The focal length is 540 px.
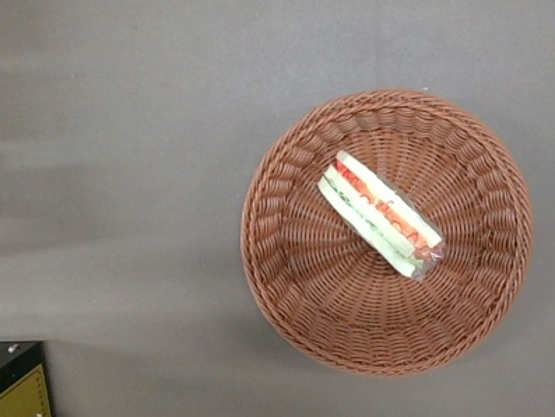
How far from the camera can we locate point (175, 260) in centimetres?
62.5

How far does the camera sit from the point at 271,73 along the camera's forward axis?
586mm

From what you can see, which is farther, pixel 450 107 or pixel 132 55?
pixel 132 55

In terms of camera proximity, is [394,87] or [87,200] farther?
[87,200]

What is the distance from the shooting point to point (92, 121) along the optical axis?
0.61 meters

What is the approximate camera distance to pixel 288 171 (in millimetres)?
565

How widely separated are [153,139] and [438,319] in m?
0.37

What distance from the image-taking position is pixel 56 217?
0.63 meters

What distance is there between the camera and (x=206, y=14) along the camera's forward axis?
1.925 ft

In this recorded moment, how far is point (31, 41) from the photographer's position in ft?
2.01

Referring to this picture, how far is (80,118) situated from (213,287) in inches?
8.97

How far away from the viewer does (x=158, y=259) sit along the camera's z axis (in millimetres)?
627

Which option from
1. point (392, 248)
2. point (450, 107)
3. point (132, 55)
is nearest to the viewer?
point (392, 248)

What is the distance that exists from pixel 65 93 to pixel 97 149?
0.06 m

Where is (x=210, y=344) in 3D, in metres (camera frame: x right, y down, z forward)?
(-0.077, 0.159, 0.633)

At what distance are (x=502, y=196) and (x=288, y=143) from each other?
0.727ft

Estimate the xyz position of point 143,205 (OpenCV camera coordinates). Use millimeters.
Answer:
(-145, -2, 620)
